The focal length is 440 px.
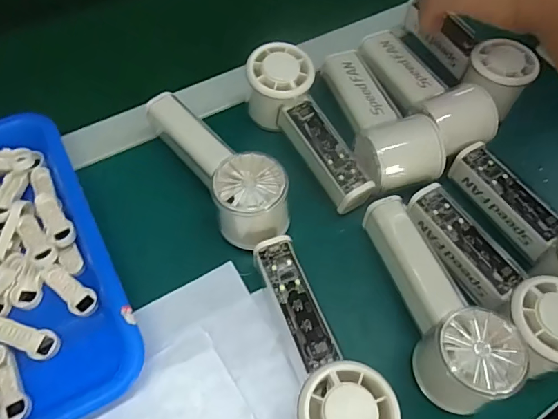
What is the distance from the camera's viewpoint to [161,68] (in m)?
0.578

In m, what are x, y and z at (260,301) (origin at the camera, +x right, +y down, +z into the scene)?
(-0.014, 0.070, 0.331)

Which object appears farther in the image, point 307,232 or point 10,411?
point 307,232

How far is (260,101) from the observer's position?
1.257ft

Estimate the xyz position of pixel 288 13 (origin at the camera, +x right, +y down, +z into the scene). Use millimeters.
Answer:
(13, -270, 601)

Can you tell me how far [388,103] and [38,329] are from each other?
13.03 inches

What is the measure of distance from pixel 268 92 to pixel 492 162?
0.195m

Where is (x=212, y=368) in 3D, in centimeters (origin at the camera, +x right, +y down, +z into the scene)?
(-4.7, 11.2, 30.7)

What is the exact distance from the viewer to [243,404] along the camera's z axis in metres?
0.298

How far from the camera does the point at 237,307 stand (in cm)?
32.9

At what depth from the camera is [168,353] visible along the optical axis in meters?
0.311

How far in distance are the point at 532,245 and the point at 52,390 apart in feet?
1.196

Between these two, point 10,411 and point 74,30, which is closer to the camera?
point 10,411

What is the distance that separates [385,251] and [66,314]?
0.241 meters

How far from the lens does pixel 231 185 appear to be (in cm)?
32.3

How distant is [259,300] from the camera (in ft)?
1.086

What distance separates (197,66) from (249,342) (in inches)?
16.18

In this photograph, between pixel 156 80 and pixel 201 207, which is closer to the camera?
pixel 201 207

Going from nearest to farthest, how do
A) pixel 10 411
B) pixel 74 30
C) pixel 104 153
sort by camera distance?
pixel 10 411
pixel 104 153
pixel 74 30

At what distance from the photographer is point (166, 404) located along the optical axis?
0.296 metres

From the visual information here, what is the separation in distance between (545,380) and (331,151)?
0.228 meters

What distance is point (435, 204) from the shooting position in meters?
0.343

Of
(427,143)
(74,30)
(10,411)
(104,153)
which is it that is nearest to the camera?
(10,411)
